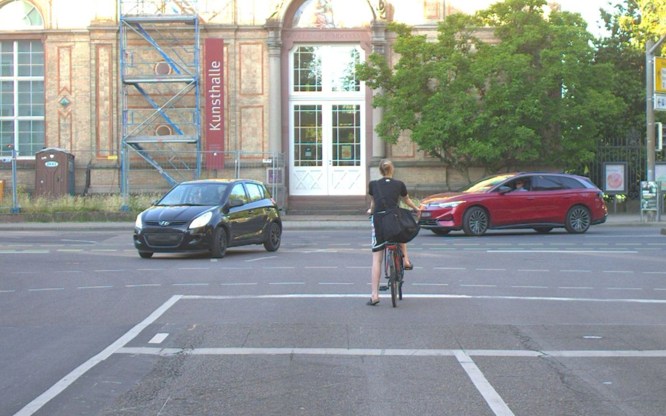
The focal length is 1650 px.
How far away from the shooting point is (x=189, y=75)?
54815mm

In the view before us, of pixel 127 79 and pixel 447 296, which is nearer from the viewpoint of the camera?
pixel 447 296

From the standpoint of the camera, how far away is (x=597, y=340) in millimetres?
15783

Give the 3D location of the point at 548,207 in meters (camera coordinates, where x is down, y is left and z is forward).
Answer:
(-0.01, -5.28, 40.29)

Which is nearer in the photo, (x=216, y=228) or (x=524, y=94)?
(x=216, y=228)

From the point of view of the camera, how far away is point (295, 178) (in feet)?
185

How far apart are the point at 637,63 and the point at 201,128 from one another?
17057mm

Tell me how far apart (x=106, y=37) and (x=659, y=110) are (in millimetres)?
20551

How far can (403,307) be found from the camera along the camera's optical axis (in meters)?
19.2

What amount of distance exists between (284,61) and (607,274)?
31021mm

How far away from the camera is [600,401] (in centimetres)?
1152

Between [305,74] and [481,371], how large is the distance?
44498 millimetres

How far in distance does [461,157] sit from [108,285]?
111 feet

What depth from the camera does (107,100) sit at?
5712 cm

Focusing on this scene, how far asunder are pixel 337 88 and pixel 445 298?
36806mm

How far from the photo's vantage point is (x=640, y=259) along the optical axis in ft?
101

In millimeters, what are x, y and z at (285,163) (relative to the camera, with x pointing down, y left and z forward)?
(-1526, 1642, 56374)

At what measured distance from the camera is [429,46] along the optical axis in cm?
5242

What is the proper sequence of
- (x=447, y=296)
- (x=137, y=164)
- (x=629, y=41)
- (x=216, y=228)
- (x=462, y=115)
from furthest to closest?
(x=629, y=41)
(x=137, y=164)
(x=462, y=115)
(x=216, y=228)
(x=447, y=296)

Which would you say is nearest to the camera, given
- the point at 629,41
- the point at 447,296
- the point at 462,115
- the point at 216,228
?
the point at 447,296

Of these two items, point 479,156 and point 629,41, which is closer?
point 479,156

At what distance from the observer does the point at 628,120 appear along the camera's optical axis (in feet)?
197

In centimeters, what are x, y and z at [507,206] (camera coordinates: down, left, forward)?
(-3, -422, 3987)
